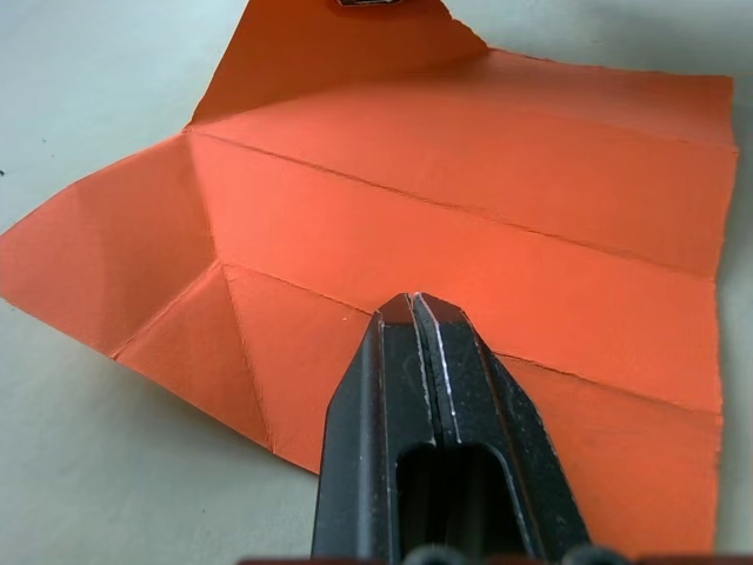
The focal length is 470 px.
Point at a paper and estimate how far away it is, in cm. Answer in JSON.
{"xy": [367, 155], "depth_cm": 13.4}
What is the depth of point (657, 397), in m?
0.090
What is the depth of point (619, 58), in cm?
15.8
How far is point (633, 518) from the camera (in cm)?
7.8
